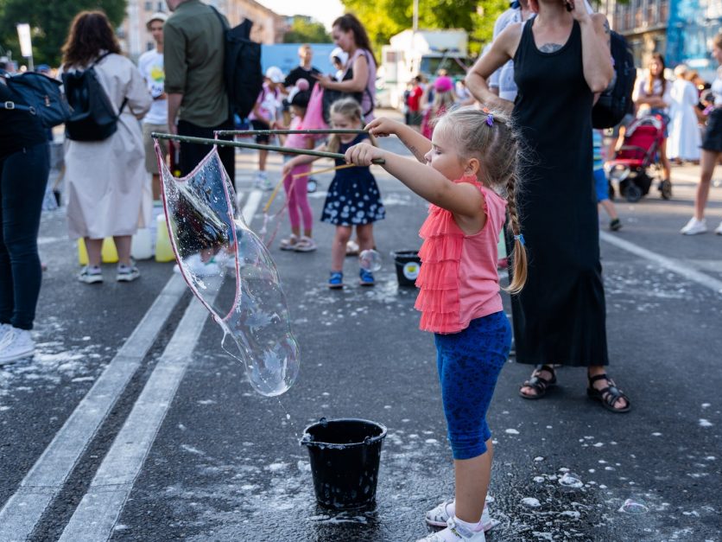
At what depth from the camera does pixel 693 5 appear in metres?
29.2

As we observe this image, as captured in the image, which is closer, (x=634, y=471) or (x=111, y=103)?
(x=634, y=471)

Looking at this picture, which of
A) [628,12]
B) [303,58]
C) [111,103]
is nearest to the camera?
[111,103]

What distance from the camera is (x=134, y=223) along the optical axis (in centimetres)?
720

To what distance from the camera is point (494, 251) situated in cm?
310

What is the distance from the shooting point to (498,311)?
3033mm

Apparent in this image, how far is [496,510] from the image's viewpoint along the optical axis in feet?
10.9

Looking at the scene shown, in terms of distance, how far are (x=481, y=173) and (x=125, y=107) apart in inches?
190

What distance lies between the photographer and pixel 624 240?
945cm

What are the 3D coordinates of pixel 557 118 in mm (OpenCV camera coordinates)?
(915, -708, 4288)

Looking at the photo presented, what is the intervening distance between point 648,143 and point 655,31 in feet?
152

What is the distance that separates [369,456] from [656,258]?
5870mm

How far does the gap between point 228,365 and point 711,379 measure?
2.60m

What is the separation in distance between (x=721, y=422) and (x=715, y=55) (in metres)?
6.80

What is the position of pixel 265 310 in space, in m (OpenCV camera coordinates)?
(-0.35, 0.14, 3.33)

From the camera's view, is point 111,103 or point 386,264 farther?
point 386,264

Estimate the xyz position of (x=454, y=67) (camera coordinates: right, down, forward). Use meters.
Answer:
(4.95, -10.72, 48.56)

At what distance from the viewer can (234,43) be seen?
7454 millimetres

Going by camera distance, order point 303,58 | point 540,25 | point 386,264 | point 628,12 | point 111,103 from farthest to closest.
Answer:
point 628,12
point 303,58
point 386,264
point 111,103
point 540,25

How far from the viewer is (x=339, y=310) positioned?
21.0 ft

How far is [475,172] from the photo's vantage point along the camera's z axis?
2.91m

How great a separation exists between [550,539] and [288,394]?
1821 millimetres

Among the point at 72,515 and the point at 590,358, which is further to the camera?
the point at 590,358
